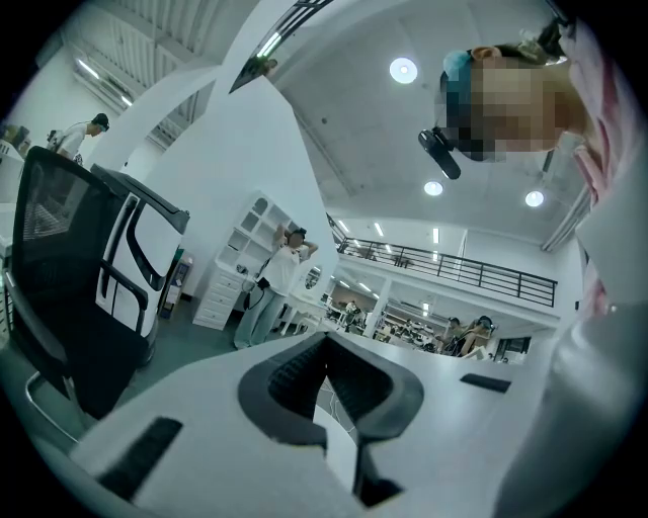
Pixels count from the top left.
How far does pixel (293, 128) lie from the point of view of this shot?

Estimated at 222.0 cm.

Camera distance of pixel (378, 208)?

Somewhere near 611.3 cm.

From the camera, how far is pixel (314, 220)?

Roughly 304.5 cm from the viewpoint.

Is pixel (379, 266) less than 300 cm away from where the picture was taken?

no

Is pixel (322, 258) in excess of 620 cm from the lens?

no

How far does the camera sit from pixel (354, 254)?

It's 627.2 cm away.

